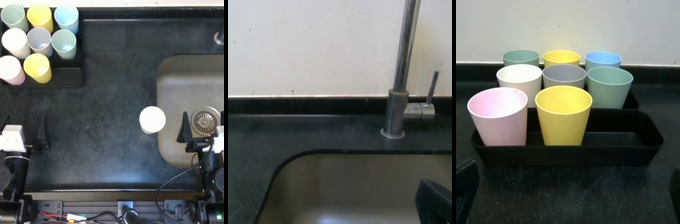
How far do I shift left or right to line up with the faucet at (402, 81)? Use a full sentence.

The left/right displacement of the faucet at (402, 81) relative to the tool tip is 158 millimeters right.

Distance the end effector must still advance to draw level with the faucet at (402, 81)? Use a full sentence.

Measured along the approach axis, the fingertips are short of the faucet at (402, 81) by 307 millimeters.

